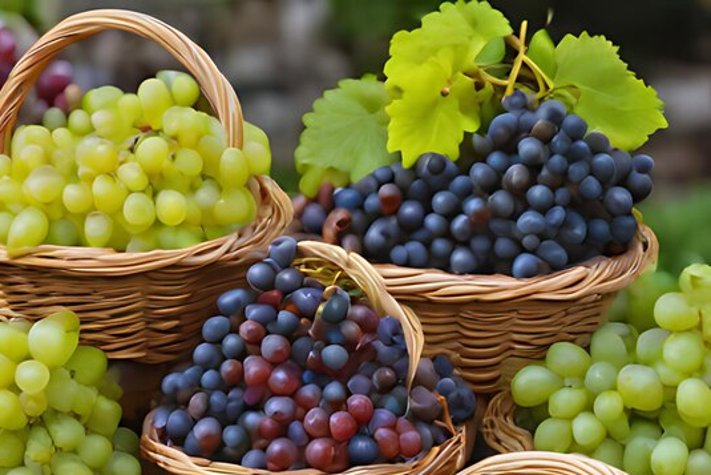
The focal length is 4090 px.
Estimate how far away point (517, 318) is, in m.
2.42
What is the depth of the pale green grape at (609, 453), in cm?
238.2
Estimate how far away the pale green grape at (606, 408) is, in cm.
236.9
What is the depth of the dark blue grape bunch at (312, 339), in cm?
236.2
